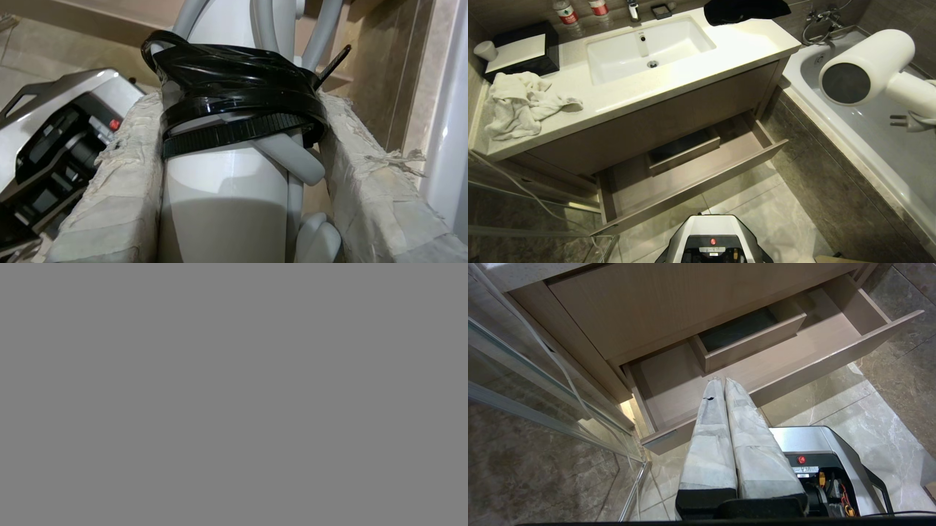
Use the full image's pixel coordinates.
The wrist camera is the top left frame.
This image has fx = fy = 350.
camera-to-pixel (370, 71) distance ... 91.6 centimeters
pixel (1, 105) → pixel (439, 7) length ... 132.9 centimeters
proximity winner pixel (61, 20) vs pixel (439, 7) ... pixel (439, 7)
